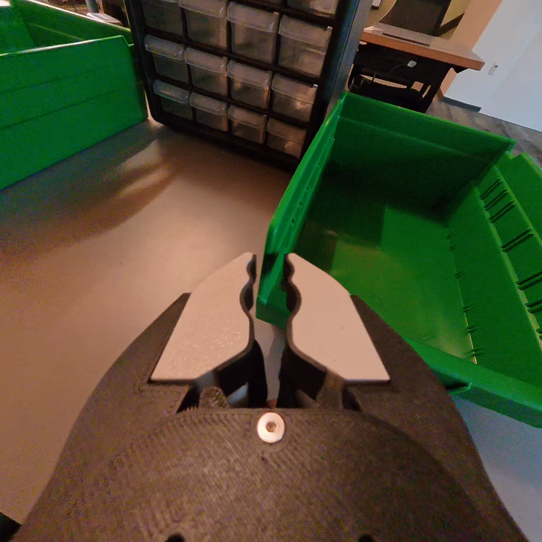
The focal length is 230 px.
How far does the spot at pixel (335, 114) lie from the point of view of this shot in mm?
Estimated at 236 millimeters.
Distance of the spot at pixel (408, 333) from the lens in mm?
205 millimeters or so.
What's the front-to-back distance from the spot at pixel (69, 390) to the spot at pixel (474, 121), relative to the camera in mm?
Just about 2956 millimeters.
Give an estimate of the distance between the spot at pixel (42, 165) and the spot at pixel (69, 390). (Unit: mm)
They're about 270 millimeters apart.
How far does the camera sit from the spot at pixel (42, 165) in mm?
The depth is 266 millimeters.
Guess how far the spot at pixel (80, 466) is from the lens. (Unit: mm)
The spot at pixel (80, 466) sits about 47 millimeters away.
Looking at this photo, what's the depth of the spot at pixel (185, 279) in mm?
It's 210 millimeters away.
